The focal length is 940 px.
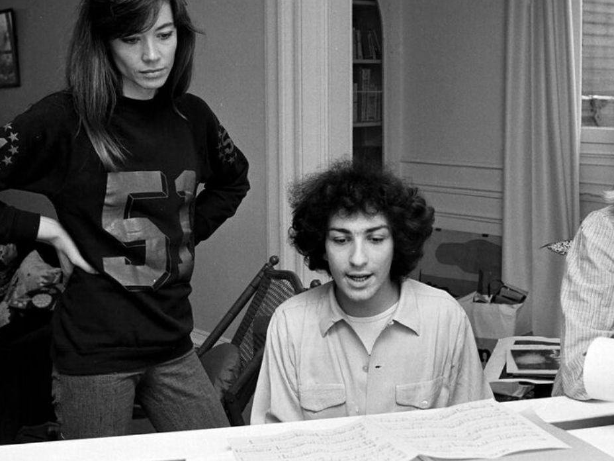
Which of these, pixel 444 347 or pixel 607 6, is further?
pixel 607 6

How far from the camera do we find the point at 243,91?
8.00ft

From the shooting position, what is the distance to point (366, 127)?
3.86m

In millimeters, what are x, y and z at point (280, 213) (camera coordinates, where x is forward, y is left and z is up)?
(2452, 70, 44)

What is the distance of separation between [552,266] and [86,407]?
2151mm

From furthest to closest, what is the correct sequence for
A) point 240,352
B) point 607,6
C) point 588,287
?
point 607,6 → point 240,352 → point 588,287

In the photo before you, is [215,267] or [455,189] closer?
[215,267]

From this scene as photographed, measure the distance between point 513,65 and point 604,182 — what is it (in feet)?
1.92

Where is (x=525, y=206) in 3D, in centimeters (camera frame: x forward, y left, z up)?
(368, -87, 10)

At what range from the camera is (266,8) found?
2372mm

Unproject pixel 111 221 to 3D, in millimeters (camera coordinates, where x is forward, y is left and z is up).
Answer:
(1655, 340, 16)

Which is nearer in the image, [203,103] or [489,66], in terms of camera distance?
[203,103]

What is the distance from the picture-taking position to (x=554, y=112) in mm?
3561

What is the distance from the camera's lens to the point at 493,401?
149 cm

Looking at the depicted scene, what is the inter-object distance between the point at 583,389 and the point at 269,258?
102 cm

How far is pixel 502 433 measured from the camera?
4.34 ft

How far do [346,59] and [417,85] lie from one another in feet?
5.66

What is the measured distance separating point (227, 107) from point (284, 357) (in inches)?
36.0

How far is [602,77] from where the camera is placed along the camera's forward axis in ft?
11.9

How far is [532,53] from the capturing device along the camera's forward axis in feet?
11.8

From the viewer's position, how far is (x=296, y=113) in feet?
7.60

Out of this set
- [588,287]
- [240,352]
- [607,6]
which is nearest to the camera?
[588,287]

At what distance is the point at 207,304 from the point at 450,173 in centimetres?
193
